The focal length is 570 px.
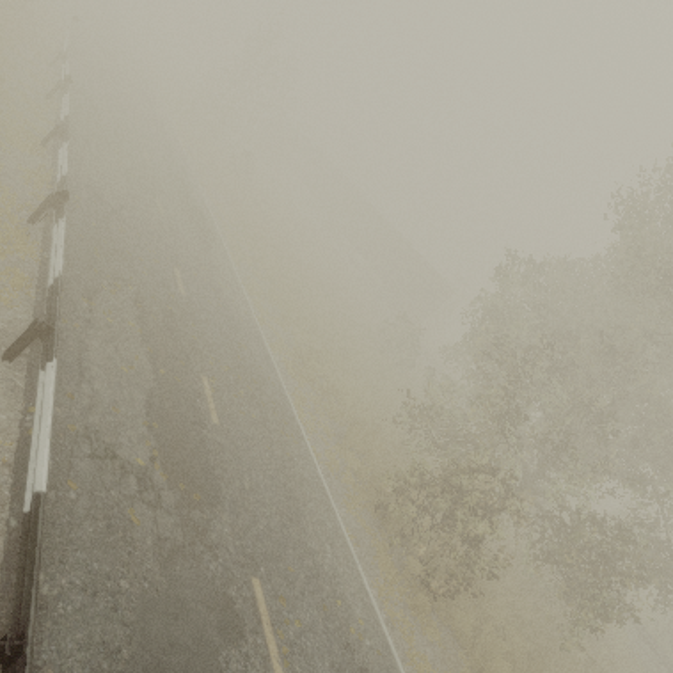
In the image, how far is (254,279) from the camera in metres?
23.5

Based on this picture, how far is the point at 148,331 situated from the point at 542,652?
14231 millimetres

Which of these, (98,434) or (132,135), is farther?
(132,135)

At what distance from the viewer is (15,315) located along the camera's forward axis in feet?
33.4

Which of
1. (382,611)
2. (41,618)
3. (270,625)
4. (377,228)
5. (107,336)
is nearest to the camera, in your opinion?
(41,618)

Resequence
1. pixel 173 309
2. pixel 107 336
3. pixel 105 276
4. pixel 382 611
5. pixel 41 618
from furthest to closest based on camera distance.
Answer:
pixel 173 309 → pixel 105 276 → pixel 382 611 → pixel 107 336 → pixel 41 618

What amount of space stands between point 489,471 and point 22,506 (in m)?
10.5

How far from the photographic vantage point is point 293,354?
2039 centimetres

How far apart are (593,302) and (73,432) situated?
1905cm

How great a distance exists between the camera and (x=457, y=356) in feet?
96.3

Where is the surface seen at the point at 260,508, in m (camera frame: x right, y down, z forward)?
(-1.42, 3.20, 11.15)

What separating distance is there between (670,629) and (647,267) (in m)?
23.9

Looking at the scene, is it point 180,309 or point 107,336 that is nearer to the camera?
point 107,336

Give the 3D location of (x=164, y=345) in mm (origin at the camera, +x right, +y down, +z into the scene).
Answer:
(-3824, 135, 12962)

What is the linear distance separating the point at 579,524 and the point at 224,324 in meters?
11.2

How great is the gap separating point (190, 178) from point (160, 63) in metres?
33.0

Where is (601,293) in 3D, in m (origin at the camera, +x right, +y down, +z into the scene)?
(10.37, -1.73, 21.68)

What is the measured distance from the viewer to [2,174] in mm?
13631

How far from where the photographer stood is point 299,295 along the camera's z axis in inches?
1054

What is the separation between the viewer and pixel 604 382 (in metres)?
16.6

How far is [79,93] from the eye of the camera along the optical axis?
23543 millimetres

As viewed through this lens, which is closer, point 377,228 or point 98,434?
point 98,434
